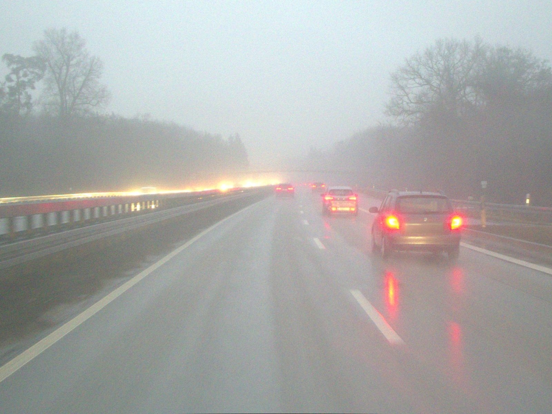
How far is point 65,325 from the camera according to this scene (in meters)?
12.8

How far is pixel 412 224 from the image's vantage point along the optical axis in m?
23.4

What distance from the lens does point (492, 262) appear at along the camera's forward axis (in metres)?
23.1

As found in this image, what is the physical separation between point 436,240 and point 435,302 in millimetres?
1213

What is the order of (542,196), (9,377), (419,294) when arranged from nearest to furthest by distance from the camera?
(9,377) < (419,294) < (542,196)

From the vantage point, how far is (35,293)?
1615 cm

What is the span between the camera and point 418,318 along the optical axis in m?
23.5

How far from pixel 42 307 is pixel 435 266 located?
10661 millimetres

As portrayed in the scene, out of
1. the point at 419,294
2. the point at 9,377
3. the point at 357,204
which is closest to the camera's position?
the point at 9,377

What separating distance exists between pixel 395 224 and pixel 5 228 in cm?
939

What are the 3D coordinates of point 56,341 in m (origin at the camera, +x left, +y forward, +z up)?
(2.15, 11.57, -1.31)

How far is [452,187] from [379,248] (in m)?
1.87

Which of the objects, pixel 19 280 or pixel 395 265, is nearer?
pixel 19 280

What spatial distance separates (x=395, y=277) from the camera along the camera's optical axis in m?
23.5

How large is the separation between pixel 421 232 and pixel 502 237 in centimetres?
158

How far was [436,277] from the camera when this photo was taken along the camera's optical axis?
76.5ft

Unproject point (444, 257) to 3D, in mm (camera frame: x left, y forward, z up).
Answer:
(-3320, 23347, -992)

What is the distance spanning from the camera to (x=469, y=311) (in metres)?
23.2

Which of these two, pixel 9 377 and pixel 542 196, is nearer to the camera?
pixel 9 377

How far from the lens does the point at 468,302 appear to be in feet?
76.2

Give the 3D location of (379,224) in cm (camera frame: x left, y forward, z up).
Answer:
(-205, 2347, -34)

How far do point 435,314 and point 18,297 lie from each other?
10.2 metres

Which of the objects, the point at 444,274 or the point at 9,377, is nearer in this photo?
the point at 9,377
